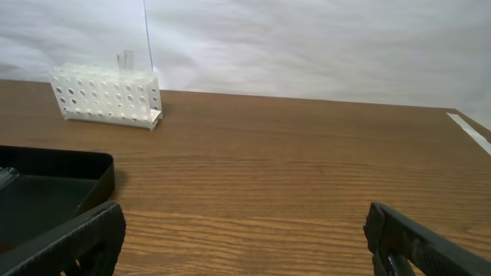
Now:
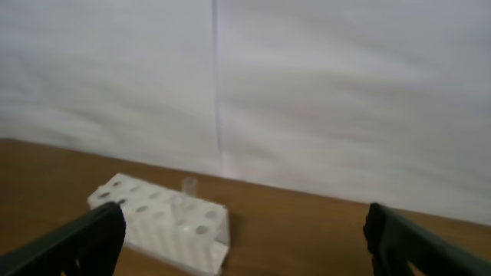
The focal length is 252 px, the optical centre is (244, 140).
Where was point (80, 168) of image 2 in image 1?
[22, 88]
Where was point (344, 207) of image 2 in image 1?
[245, 98]
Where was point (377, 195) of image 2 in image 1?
[267, 88]
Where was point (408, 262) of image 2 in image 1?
on the gripper
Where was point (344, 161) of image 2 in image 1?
[241, 61]
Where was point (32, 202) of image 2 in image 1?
out of view
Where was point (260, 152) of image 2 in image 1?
[182, 60]
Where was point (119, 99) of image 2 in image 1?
[61, 20]
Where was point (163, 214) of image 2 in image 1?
[108, 76]
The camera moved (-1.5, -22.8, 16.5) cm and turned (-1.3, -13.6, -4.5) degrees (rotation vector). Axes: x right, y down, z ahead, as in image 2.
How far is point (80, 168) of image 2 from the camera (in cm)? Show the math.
In image 1: (22, 88)
Lens distortion: small
Corrected for the turn = (22, 88) rotated by (1.3, 13.6, 4.5) degrees = (114, 78)
Parallax in y = 78 - 168 = -90 px
Pixels from centre = 78 - 140 = -62 px
Depth = (focal length * move down - pixels from centre * move ahead) / parallax = (252 * (-22.8) - (-62) * 16.5) / (-90) = (-5745.6 - (-1023)) / (-90) = -4722.6 / (-90) = 52.5 cm
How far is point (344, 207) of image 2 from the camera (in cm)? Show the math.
In image 1: (245, 98)
Lens distortion: small
Corrected for the turn = (245, 98) rotated by (1.3, 13.6, 4.5) degrees = (310, 93)
Parallax in y = 93 - 207 = -114 px
Pixels from centre = 93 - 140 = -47 px
Depth = (focal length * move down - pixels from centre * move ahead) / parallax = (252 * (-22.8) - (-47) * 16.5) / (-114) = (-5745.6 - (-775.5)) / (-114) = -4970.1 / (-114) = 43.6 cm
